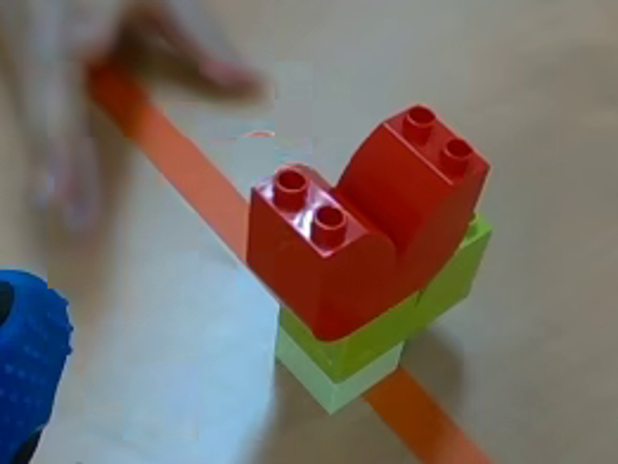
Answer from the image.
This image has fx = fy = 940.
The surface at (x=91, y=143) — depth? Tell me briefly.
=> Approximately 37.9 centimetres.
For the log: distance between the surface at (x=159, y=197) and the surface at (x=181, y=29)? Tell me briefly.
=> Close to 7.8 centimetres.
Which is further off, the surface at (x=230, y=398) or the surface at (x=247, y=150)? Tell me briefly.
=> It would be the surface at (x=247, y=150).
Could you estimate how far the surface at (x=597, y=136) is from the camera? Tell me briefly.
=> About 41.5 centimetres from the camera.
